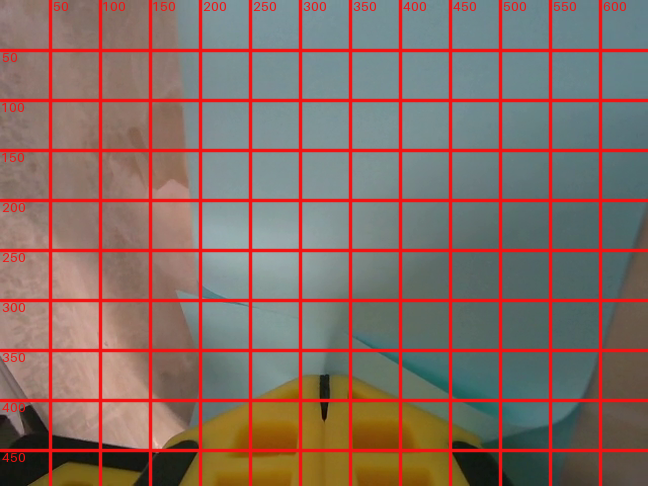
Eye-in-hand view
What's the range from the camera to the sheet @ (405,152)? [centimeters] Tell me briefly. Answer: Maybe 6.9 centimeters.
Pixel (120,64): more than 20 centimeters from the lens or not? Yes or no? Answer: No.
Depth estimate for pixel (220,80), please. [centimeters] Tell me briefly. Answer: I'd estimate 9.8 centimeters.
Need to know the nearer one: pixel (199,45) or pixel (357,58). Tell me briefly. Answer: Pixel (357,58) is in front.
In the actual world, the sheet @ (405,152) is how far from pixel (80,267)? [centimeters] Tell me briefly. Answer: Best guess: 19.8 centimeters.
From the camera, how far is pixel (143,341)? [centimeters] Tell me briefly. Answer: About 17.0 centimeters from the camera.
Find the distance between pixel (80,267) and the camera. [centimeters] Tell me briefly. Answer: 20.5 centimeters, roughly.
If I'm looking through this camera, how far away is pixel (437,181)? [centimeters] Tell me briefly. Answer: Maybe 6.6 centimeters.
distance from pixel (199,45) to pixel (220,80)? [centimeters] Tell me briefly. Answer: That's roughly 1.2 centimeters.
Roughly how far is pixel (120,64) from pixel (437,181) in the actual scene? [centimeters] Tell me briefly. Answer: I get 11.8 centimeters.
